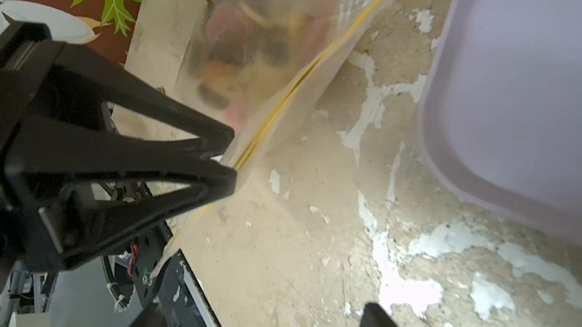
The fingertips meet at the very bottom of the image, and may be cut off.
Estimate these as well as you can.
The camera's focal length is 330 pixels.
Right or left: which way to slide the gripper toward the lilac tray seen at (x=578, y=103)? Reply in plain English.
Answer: It's right for the lilac tray.
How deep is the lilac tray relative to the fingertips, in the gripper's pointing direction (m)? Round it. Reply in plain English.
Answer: Roughly 0.05 m.
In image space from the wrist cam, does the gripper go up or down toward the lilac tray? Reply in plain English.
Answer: Direction: up.
